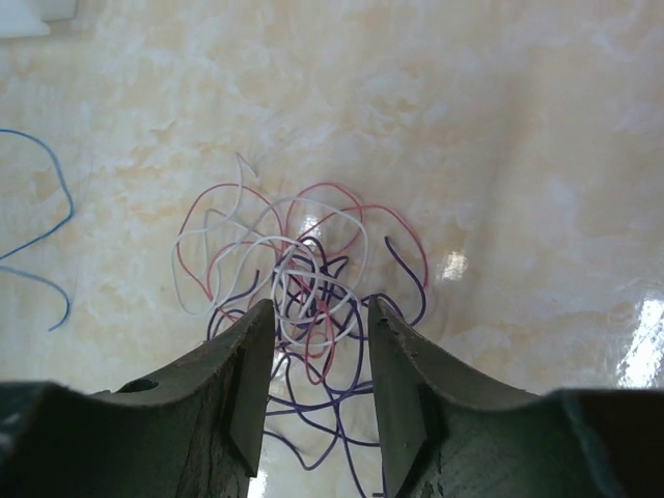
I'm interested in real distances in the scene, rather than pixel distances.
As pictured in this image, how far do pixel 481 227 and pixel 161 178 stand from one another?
0.721 ft

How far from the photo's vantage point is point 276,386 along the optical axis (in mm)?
245

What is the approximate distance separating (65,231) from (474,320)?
330mm

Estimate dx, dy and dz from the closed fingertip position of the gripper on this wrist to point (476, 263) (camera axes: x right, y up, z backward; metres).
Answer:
(0.074, 0.015, -0.047)

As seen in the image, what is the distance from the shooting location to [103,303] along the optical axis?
316 mm

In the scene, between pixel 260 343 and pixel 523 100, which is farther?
pixel 523 100

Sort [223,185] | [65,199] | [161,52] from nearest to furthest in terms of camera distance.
[223,185] < [161,52] < [65,199]

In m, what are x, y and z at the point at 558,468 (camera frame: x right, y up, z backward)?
(0.020, -0.019, -0.035)

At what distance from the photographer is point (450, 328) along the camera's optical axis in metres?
0.201

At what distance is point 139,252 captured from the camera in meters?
0.299

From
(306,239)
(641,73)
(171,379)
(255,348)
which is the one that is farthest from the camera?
(306,239)

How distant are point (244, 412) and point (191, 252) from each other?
8.07 inches

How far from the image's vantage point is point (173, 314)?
0.929 ft

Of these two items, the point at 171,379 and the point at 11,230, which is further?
the point at 11,230

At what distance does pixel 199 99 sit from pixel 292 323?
0.164 m

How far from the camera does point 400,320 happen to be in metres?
0.120

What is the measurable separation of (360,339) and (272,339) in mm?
96

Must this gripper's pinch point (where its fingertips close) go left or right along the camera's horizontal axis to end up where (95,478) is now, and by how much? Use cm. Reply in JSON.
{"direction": "left", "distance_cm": 1.9}

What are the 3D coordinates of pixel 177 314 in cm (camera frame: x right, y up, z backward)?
(-10.7, -4.3, -28.1)

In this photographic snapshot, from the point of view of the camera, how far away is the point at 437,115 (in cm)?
20.5

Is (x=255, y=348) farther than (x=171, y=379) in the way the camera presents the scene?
Yes

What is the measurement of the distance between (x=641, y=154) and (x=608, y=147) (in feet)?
0.040

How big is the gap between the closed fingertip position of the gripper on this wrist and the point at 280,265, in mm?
100

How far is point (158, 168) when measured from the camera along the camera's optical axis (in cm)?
29.1

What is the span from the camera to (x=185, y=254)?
27.9cm

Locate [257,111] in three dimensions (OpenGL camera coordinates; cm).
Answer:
(-4.6, 8.8, -25.3)

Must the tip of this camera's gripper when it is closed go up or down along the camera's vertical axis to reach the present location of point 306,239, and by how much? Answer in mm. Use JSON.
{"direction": "up", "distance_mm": 28}
